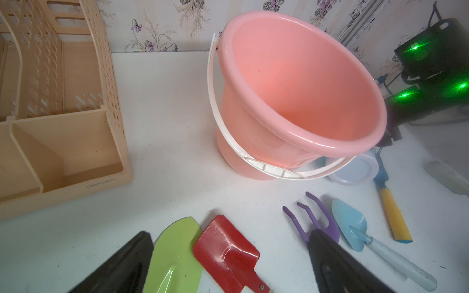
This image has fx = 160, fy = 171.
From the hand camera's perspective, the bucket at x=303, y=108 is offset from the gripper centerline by 4 mm up.
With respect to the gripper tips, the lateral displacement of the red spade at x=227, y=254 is 6 mm to the left.
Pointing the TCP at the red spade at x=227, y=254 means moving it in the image down.
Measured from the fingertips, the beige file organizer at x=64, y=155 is 278 mm away.
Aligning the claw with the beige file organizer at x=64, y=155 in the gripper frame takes 238 mm to the left and 30 mm down.
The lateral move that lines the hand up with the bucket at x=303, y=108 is 138 mm to the right.
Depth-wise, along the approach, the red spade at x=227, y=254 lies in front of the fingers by 83 mm.
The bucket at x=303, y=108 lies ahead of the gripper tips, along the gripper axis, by 247 mm.
